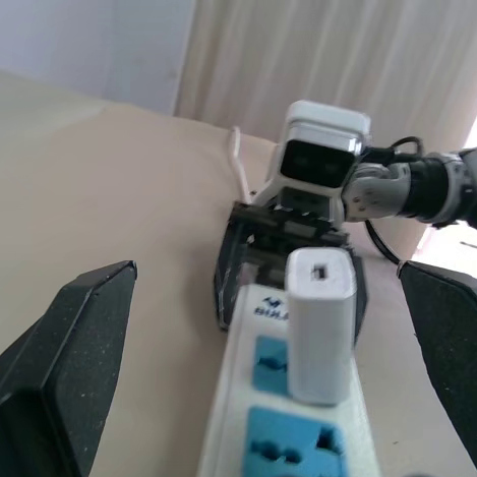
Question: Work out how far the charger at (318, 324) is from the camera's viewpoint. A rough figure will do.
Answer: 0.15 m

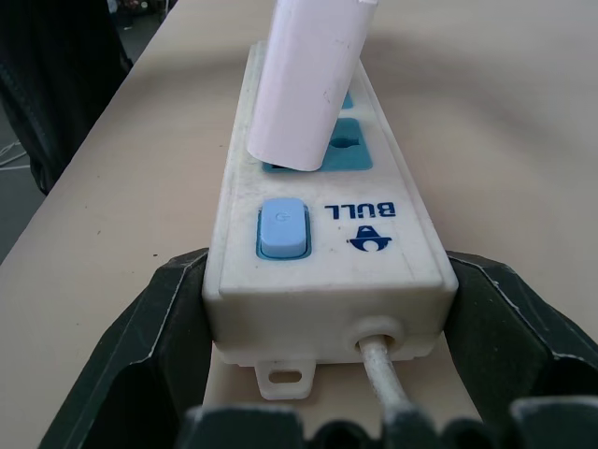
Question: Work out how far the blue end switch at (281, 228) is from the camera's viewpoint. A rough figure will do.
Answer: 0.09 m

